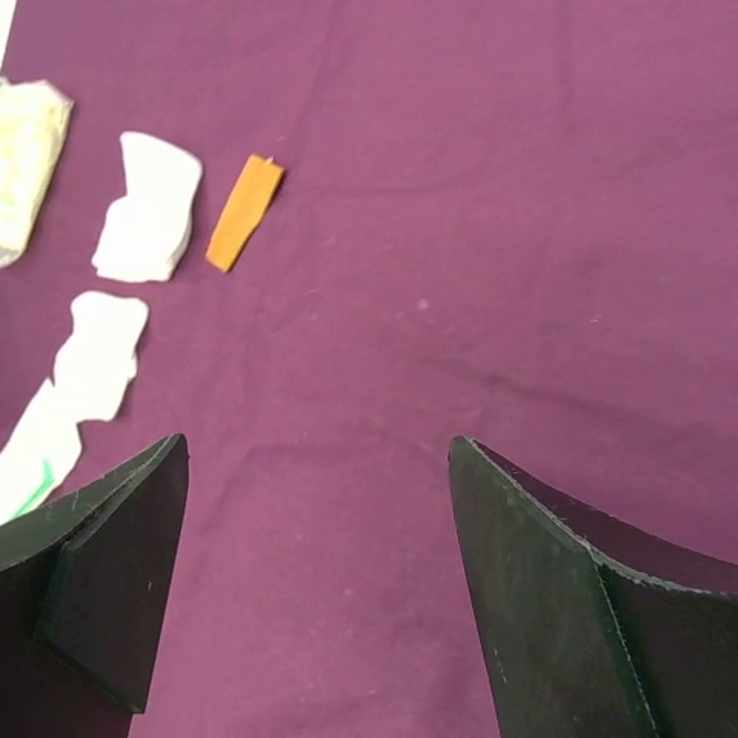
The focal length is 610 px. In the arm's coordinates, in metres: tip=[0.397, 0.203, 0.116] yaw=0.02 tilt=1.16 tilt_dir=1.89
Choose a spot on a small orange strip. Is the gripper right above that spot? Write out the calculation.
Small orange strip: at (257, 183)
Going straight down, the gripper lands at: (460, 466)
Offset right in the picture ≈ -0.093 m
Offset up in the picture ≈ 0.138 m
Picture right, in the arm's axes = (cos(yaw), sin(yaw)) = (cos(0.02), sin(0.02)) = (1.000, 0.020)
Picture up, in the arm's axes = (-sin(yaw), cos(yaw)) = (-0.020, 1.000)
Move = offset right × picture right + offset up × picture up = -0.093 × (1.000, 0.020) + 0.138 × (-0.020, 1.000) = (-0.096, 0.136) m
Target = tip + move = (0.397, 0.203) + (-0.096, 0.136) = (0.301, 0.339) m
Distance to move = √((-0.096)² + 0.136²) = 0.166 m
Lined up (within 0.02 m)? 0.166 ≥ 0.02, so no
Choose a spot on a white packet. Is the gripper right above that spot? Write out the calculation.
White packet: at (11, 160)
Going straight down, the gripper lands at: (460, 466)
Offset right in the picture ≈ -0.278 m
Offset up in the picture ≈ 0.198 m
Picture right, in the arm's axes = (cos(yaw), sin(yaw)) = (cos(0.02), sin(0.02)) = (1.000, 0.020)
Picture up, in the arm's axes = (-sin(yaw), cos(yaw)) = (-0.020, 1.000)
Move = offset right × picture right + offset up × picture up = -0.278 × (1.000, 0.020) + 0.198 × (-0.020, 1.000) = (-0.282, 0.192) m
Target = tip + move = (0.397, 0.203) + (-0.282, 0.192) = (0.115, 0.395) m
Distance to move = √((-0.282)² + 0.192²) = 0.341 m
Lined up (within 0.02 m)? 0.341 ≥ 0.02, so no
